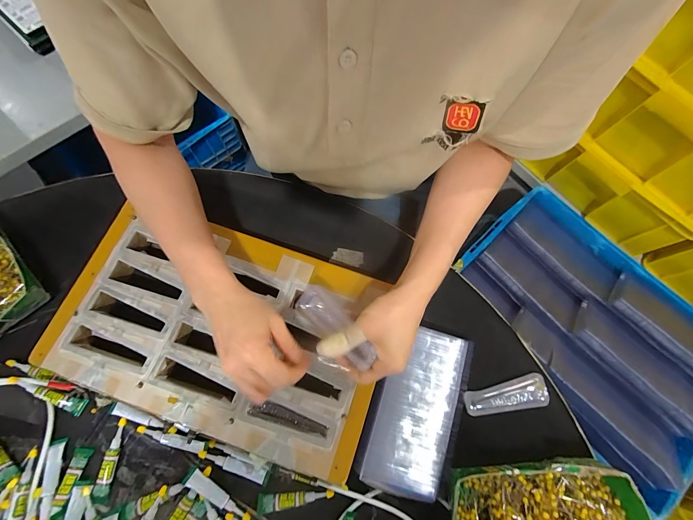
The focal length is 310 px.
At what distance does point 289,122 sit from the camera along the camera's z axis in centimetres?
25.1

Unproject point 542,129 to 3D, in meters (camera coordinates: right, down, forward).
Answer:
(0.174, -0.116, 0.275)

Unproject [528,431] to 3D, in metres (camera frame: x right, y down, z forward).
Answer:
(0.222, 0.209, 0.378)

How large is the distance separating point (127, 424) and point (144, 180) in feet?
0.946

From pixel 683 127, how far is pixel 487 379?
47.9 centimetres

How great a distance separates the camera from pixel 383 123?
0.802ft

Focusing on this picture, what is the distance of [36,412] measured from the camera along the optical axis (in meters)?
0.373

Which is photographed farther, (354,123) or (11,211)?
(11,211)

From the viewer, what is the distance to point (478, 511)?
13.51 inches

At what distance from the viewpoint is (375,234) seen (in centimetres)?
45.2

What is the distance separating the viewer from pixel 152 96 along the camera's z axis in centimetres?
27.6

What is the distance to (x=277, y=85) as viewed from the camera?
22.3 centimetres

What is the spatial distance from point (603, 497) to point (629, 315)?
37.2 cm

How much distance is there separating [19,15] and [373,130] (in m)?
0.699

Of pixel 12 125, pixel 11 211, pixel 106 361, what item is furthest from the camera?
pixel 12 125

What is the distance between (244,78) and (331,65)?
0.218 feet

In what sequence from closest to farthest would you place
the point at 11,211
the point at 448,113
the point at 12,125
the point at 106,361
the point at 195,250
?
the point at 448,113 < the point at 195,250 < the point at 106,361 < the point at 11,211 < the point at 12,125

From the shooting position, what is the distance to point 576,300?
612 mm

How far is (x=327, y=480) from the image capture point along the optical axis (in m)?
0.329

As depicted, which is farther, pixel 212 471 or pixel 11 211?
pixel 11 211

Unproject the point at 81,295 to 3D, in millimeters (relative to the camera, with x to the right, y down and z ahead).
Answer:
(-326, 43, 381)

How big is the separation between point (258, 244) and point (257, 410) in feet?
0.653
